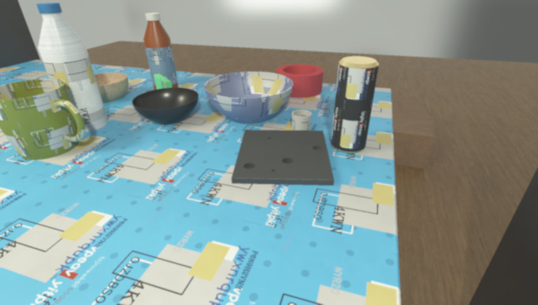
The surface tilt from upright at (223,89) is 29°.
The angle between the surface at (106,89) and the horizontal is 84°.
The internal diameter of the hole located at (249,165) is 0.6 inches.
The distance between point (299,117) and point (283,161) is 4.3 inches.
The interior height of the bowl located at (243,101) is 2.2 inches.
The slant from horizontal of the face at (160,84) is 89°.
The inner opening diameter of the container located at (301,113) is 1.1 inches.
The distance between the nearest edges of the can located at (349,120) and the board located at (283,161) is 0.4 inches.
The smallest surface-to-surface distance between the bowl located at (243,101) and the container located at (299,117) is 1.0 inches.
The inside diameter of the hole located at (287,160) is 0.6 inches.
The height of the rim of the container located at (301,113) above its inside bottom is 0.8 inches.
